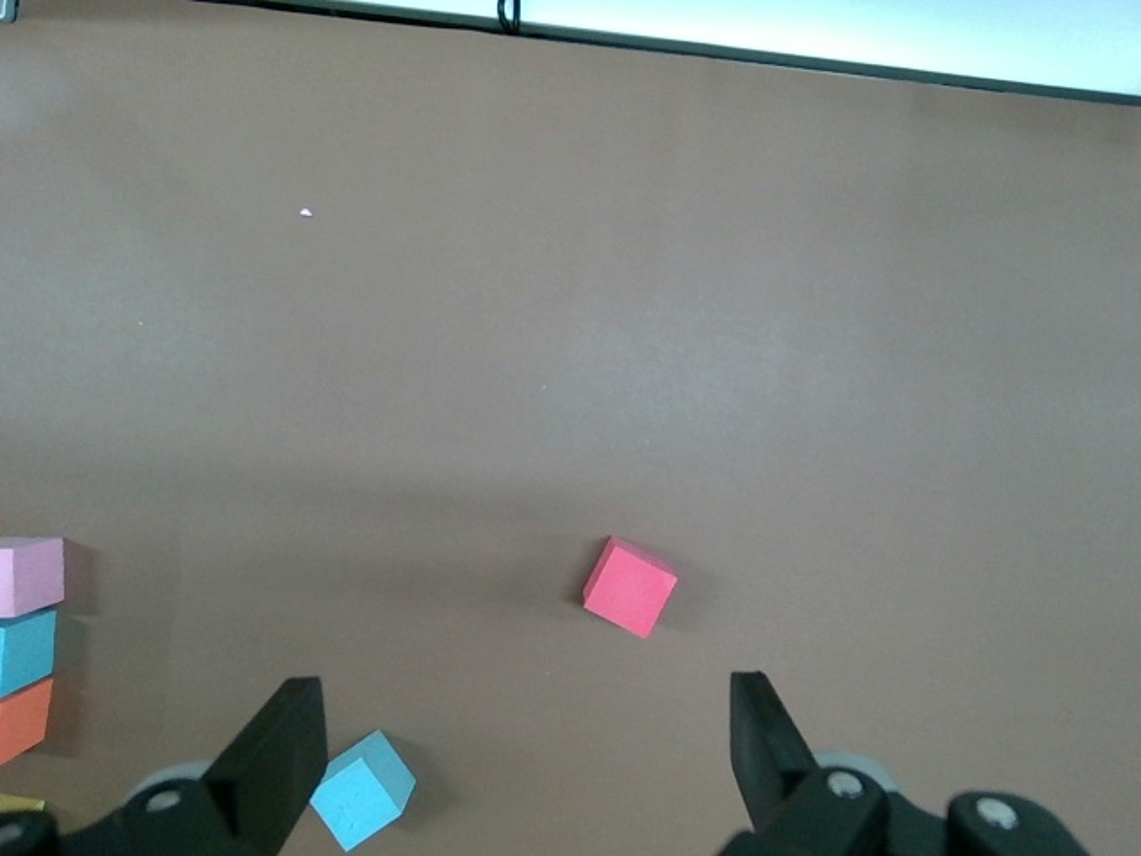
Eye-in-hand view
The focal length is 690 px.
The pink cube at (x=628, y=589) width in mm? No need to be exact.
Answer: 65 millimeters
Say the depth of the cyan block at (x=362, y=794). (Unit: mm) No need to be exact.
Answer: 581 millimeters
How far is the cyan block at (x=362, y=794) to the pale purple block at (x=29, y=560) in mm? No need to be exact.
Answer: 362 millimeters
